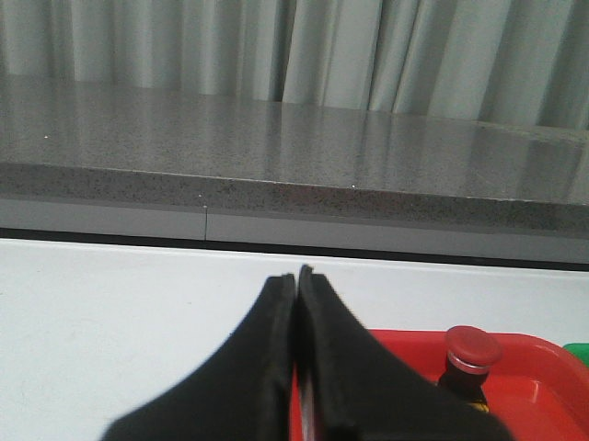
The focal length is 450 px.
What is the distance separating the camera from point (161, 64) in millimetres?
1041

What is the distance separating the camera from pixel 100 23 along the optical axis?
1.006 meters

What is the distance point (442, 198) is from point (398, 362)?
20.43 inches

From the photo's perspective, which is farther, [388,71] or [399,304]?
[388,71]

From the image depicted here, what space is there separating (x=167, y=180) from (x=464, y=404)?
508 millimetres

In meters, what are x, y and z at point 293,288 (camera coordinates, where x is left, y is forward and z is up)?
(0.001, 0.113, -0.022)

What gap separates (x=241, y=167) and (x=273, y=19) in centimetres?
55.2

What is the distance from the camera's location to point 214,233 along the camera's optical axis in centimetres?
57.5

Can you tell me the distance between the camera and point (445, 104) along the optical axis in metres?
1.217

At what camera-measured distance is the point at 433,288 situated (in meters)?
0.536

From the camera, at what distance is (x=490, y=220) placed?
0.584m

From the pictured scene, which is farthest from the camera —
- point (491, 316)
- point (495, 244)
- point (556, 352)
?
point (495, 244)

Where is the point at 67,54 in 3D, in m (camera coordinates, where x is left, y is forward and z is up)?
(0.515, 1.031, 0.330)

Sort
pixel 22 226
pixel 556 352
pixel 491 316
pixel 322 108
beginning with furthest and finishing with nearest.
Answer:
pixel 322 108 → pixel 22 226 → pixel 491 316 → pixel 556 352

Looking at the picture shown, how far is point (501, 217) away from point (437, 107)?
2.295 feet

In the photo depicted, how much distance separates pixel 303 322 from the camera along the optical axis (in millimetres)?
105

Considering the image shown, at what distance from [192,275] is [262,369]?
45.8 cm

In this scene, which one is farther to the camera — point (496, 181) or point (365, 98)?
point (365, 98)

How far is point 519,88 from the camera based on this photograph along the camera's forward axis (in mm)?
1237

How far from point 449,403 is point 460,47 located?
1253 millimetres

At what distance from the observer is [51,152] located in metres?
0.565

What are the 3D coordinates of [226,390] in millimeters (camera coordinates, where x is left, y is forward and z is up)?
(10, 67, -28)

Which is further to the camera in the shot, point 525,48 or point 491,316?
point 525,48
